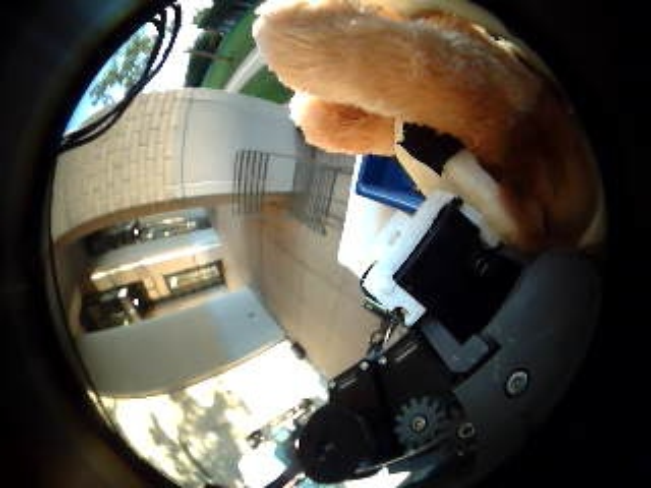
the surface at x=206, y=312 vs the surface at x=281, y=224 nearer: The surface at x=281, y=224.
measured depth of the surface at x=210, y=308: 307 cm.
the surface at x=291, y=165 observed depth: 133 cm.
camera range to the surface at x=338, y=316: 165 cm.
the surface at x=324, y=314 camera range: 183 cm.
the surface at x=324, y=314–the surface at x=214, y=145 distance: 207 cm.
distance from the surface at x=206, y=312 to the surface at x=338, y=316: 341 cm.
